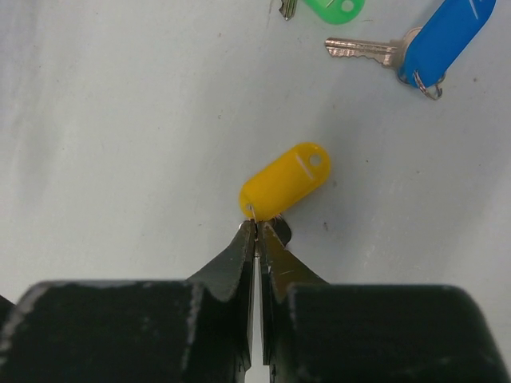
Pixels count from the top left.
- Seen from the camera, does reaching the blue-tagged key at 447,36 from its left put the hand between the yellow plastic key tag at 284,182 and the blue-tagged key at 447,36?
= yes
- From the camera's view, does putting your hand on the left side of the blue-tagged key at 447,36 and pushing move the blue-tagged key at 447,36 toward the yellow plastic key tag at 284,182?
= no
